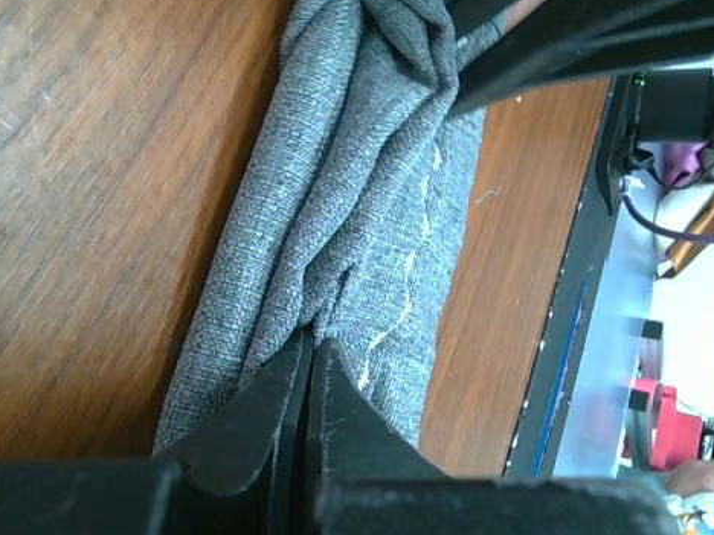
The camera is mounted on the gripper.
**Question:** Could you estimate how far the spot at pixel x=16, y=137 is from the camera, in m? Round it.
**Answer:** Roughly 0.09 meters from the viewpoint.

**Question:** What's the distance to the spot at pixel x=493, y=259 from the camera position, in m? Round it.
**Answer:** The depth is 0.29 meters.

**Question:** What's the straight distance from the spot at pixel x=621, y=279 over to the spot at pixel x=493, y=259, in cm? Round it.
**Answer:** Roughly 42 centimeters in a straight line.

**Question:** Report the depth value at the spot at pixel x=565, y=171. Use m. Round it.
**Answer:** Around 0.39 meters.

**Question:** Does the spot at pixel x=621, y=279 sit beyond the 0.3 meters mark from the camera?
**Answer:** yes

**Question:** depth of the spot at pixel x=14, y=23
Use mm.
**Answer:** Roughly 86 millimeters from the viewpoint.

